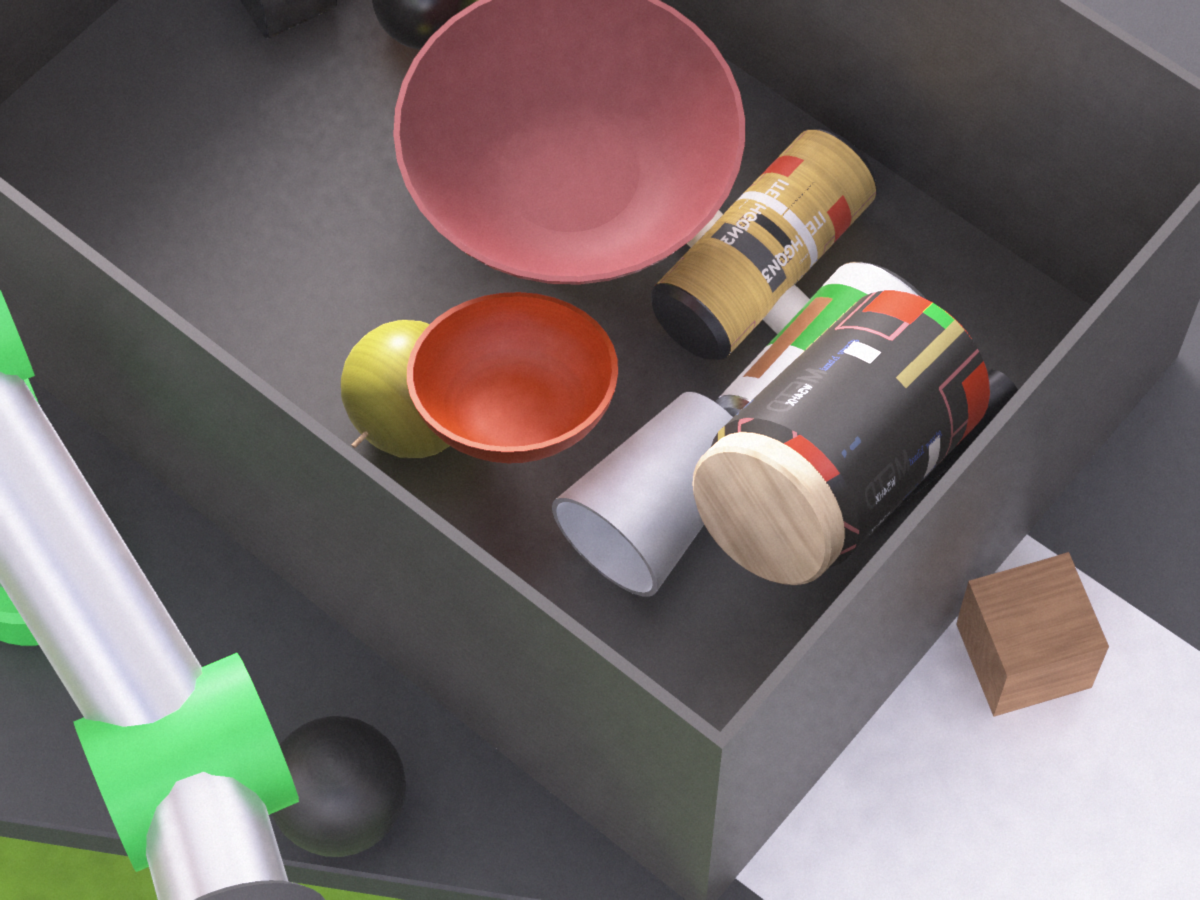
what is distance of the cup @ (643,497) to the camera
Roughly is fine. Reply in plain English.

The cup @ (643,497) appears at a camera distance of 4 ft.

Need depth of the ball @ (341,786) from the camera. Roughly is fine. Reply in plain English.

The scene depth at the ball @ (341,786) is 4 ft.

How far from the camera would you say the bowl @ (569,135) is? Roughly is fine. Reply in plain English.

The scene depth at the bowl @ (569,135) is 5 ft.

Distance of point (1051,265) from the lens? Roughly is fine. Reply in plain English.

The distance between the lens and point (1051,265) is 5 ft.

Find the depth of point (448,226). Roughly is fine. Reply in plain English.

In camera coordinates, point (448,226) has a depth of 4 ft.

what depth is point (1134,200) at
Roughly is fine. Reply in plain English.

Point (1134,200) is at a depth of 4 ft.

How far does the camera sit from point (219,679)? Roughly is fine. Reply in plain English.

Point (219,679) lies at roughly 3 ft from the camera.

